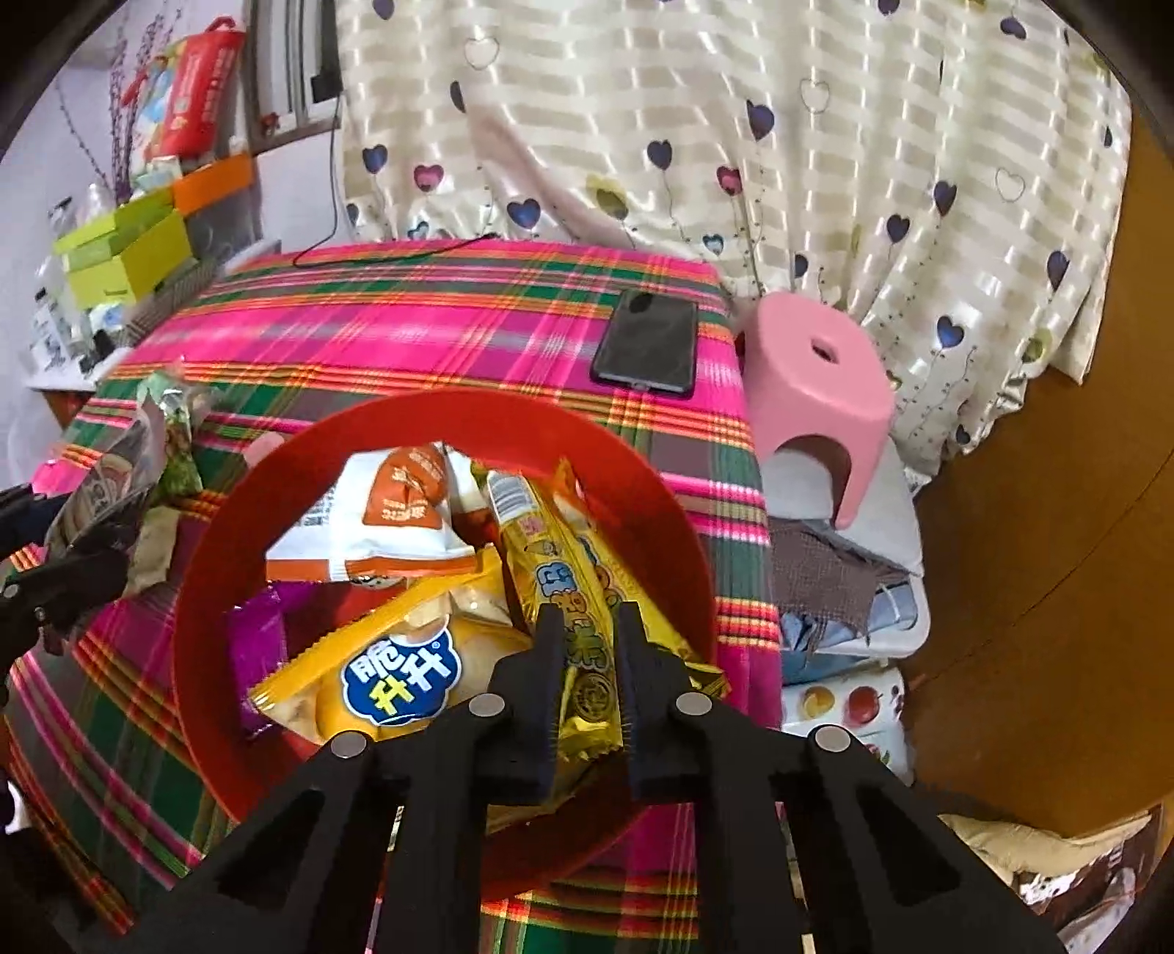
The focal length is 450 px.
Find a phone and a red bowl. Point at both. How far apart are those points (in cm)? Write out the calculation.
Phone: pixel (650, 342), depth ≈ 34.3 cm
Red bowl: pixel (213, 558), depth ≈ 15.3 cm
Difference across the image ≈ 26.8 cm
Depth difference = 34.3 - 15.3 = 19.0 cm
Straight-line distance = √(difference across the image² + depth difference²) = √(26.8² + 19.0²) = 32.9 cm
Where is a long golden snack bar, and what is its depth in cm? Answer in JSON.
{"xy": [566, 588], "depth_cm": 14.4}
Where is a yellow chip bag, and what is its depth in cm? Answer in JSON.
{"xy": [389, 676], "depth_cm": 11.7}
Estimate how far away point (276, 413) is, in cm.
28.2
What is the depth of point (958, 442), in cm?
60.3
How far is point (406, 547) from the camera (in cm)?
14.7
